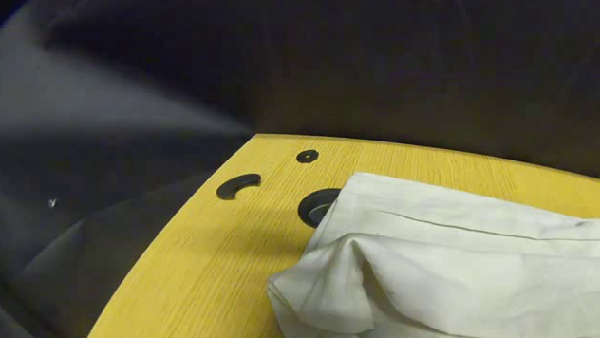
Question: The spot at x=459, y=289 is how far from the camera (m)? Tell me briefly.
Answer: From the viewpoint of this photo, the spot at x=459, y=289 is 0.138 metres away.

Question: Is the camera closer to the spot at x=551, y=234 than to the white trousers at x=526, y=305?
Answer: Nope.

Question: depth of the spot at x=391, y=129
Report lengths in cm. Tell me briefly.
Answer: The spot at x=391, y=129 sits 31.0 centimetres from the camera.

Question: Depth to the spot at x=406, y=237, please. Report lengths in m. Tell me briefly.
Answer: The camera sees the spot at x=406, y=237 at a depth of 0.187 metres.

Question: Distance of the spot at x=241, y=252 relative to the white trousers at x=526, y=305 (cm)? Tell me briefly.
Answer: As the crow flies, the white trousers at x=526, y=305 to the spot at x=241, y=252 is 19.7 centimetres.

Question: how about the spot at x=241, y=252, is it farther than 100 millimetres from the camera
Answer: Yep.

